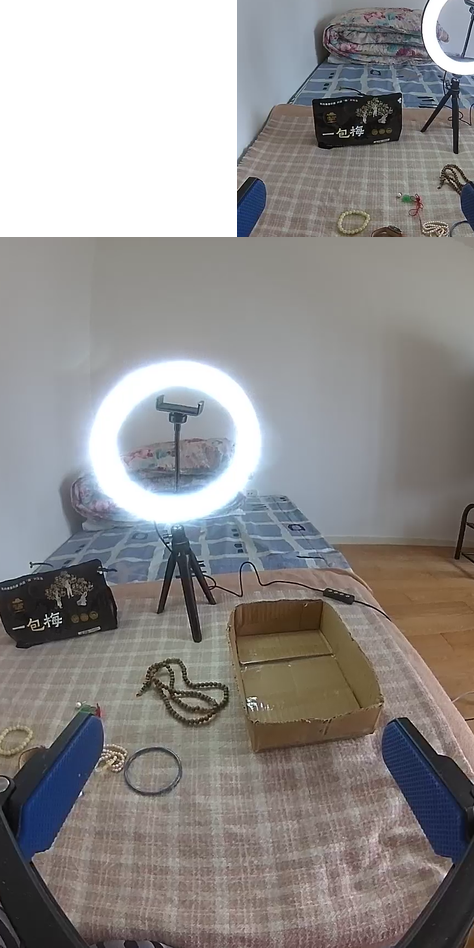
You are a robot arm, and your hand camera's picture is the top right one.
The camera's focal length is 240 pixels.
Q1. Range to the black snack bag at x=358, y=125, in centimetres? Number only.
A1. 62.6

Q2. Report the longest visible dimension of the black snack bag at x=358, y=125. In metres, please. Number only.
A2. 0.239

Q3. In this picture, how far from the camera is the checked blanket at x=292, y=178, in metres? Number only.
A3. 0.523

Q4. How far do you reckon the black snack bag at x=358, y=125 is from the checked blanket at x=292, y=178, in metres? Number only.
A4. 0.222

